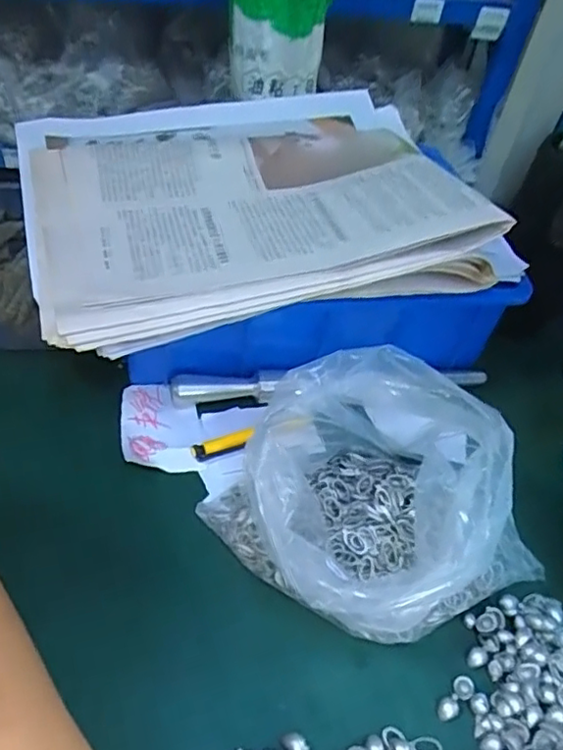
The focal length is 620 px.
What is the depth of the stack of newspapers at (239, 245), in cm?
43.7
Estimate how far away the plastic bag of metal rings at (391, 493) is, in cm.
34.9
